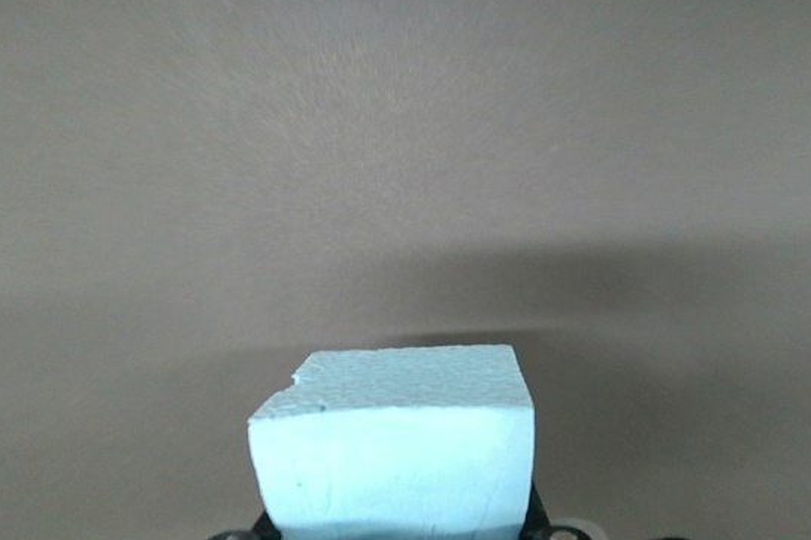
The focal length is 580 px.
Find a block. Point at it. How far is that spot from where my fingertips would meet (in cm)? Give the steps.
Where the fingertips would meet: pixel (413, 515), depth: about 16.4 cm
Block: pixel (393, 455), depth: about 11.8 cm
Forward = object depth - fingertip depth = 11.8 - 16.4 = -4.6 cm
Right of the fingertips: about -0.1 cm
Down from the fingertips: about -3.0 cm
Distance = sqrt(forward^2 + right^2 + down^2) = sqrt((-4.6)^2 + (-0.1)^2 + (-3.0)^2) = 5.5 cm
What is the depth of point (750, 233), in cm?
21.3
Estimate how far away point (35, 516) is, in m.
0.238
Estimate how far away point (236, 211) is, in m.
0.215
